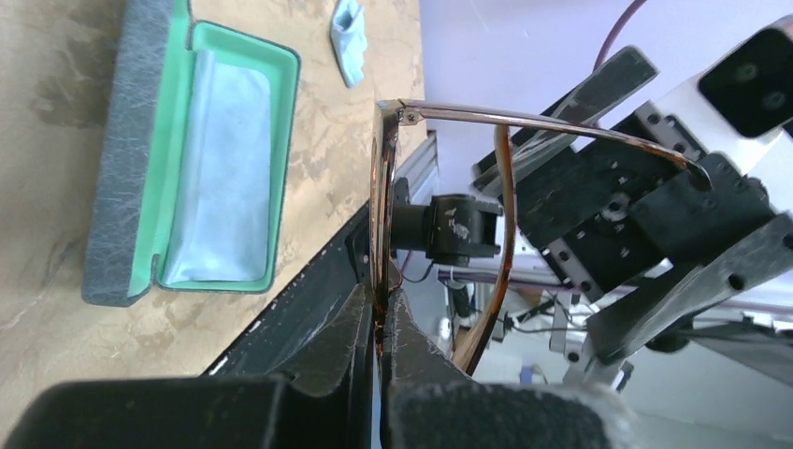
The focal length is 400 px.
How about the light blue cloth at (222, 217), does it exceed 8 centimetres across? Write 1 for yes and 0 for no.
0
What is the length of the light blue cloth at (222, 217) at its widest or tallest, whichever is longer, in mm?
137 millimetres
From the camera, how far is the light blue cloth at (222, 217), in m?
0.252 metres
